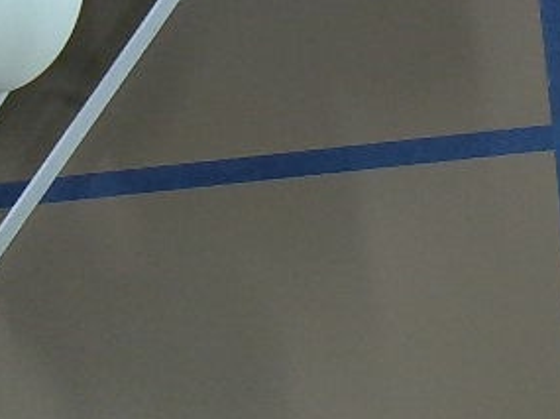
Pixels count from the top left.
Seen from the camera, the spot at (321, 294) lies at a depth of 35.6 centimeters.
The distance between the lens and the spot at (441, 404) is 34.5 centimeters.
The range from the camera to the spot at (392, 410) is 34.8 centimeters.
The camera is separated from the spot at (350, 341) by 35.3 centimeters.
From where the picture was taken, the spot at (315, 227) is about 35.9 centimeters away.
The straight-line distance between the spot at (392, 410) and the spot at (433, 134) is 10.8 centimeters.
